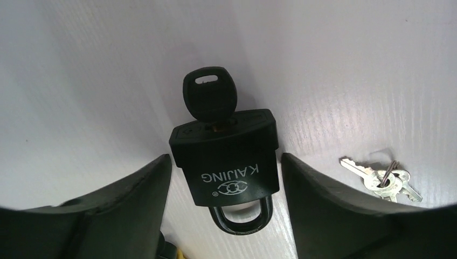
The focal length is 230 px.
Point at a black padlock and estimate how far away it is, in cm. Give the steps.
Position in the image: (224, 145)
Endpoints: (172, 151), (275, 150)
Apparent span = √((275 - 172)² + (151 - 150)²) = 103 px
Actual span ≈ 5.4 cm
Distance from the camera = focal length × actual span / apparent span = 230 × 5.4 / 103 = 12.1 cm
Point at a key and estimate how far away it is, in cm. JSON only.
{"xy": [403, 175], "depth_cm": 15.5}
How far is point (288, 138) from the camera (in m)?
0.145
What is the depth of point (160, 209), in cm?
12.3
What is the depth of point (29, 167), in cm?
15.2
